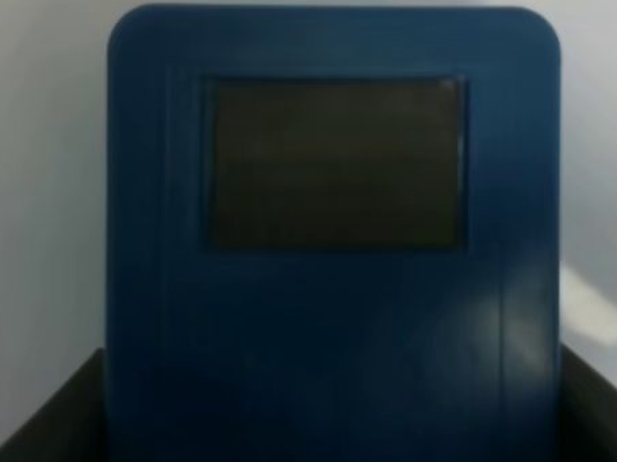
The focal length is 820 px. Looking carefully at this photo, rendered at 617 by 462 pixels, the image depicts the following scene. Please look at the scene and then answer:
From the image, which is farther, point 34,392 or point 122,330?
point 34,392

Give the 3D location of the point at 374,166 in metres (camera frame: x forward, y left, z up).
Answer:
(0.096, -0.008, 0.008)

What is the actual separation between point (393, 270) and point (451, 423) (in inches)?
0.76

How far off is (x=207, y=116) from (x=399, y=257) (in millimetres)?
28

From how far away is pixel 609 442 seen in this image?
0.10m

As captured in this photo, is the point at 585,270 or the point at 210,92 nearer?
the point at 210,92

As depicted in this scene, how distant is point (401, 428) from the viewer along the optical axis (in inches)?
3.83

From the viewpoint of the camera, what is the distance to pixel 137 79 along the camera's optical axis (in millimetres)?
95

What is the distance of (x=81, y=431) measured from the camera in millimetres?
103

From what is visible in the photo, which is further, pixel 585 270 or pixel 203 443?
pixel 585 270

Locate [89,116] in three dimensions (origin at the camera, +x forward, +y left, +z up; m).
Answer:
(0.149, 0.039, 0.021)

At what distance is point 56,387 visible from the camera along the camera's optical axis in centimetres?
15.0

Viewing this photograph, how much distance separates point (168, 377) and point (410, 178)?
0.04 meters

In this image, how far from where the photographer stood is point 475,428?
9.8 cm

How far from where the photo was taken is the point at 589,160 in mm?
149

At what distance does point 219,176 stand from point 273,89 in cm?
1.2

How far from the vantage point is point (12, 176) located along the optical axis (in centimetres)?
14.9

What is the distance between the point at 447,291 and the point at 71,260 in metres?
0.08

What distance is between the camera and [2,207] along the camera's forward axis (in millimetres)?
149

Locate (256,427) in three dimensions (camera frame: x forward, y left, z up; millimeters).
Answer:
(97, 6, -23)

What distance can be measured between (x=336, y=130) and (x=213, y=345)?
0.095ft
